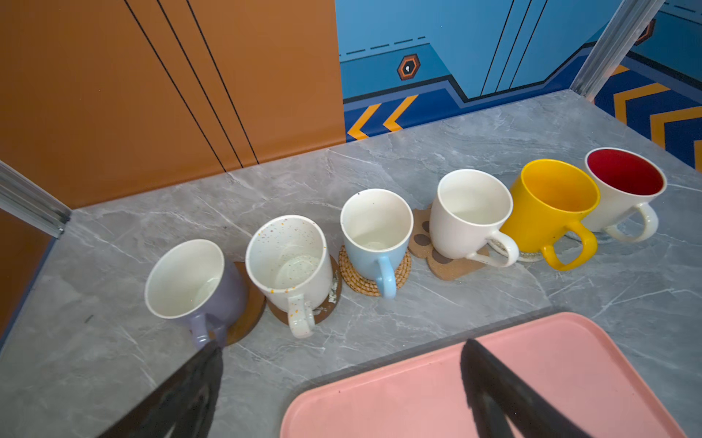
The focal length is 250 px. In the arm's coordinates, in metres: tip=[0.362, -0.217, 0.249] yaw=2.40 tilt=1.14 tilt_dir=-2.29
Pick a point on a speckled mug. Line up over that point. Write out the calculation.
Speckled mug: at (289, 262)
Spot straight below the gripper: (352, 401)
Error right in the picture ~ -0.085 m
Error up in the picture ~ 0.155 m
Picture right, in the arm's axes = (cos(yaw), sin(yaw)) = (cos(2.40), sin(2.40)) = (-0.737, 0.675)
Picture up, in the arm's axes = (-sin(yaw), cos(yaw)) = (-0.675, -0.737)
Move = error right * picture right + error up * picture up = -0.085 * (-0.737, 0.675) + 0.155 * (-0.675, -0.737) = (-0.042, -0.172) m
Target = tip + move = (0.362, -0.217) + (-0.042, -0.172) = (0.320, -0.389) m
Distance to move = sqrt((-0.042)**2 + (-0.172)**2) = 0.177 m
Lined up before the move (within 0.02 m)? 0.177 >= 0.02, so no
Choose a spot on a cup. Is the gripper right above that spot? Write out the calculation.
Cup: at (376, 213)
Spot straight below the gripper: (352, 401)
Error right in the picture ~ 0.041 m
Error up in the picture ~ 0.182 m
Picture right, in the arm's axes = (cos(yaw), sin(yaw)) = (cos(2.40), sin(2.40)) = (-0.737, 0.675)
Picture up, in the arm's axes = (-sin(yaw), cos(yaw)) = (-0.675, -0.737)
Move = error right * picture right + error up * picture up = 0.041 * (-0.737, 0.675) + 0.182 * (-0.675, -0.737) = (-0.153, -0.106) m
Target = tip + move = (0.362, -0.217) + (-0.153, -0.106) = (0.209, -0.323) m
Distance to move = sqrt((-0.153)**2 + (-0.106)**2) = 0.186 m
Lined up (within 0.02 m)? 0.186 >= 0.02, so no
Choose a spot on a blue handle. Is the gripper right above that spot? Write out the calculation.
Blue handle: at (386, 280)
Spot straight below the gripper: (352, 401)
Error right in the picture ~ 0.040 m
Error up in the picture ~ 0.088 m
Picture right, in the arm's axes = (cos(yaw), sin(yaw)) = (cos(2.40), sin(2.40)) = (-0.737, 0.675)
Picture up, in the arm's axes = (-sin(yaw), cos(yaw)) = (-0.675, -0.737)
Move = error right * picture right + error up * picture up = 0.040 * (-0.737, 0.675) + 0.088 * (-0.675, -0.737) = (-0.089, -0.038) m
Target = tip + move = (0.362, -0.217) + (-0.089, -0.038) = (0.273, -0.255) m
Distance to move = sqrt((-0.089)**2 + (-0.038)**2) = 0.097 m
Lined up (within 0.02 m)? 0.097 >= 0.02, so no
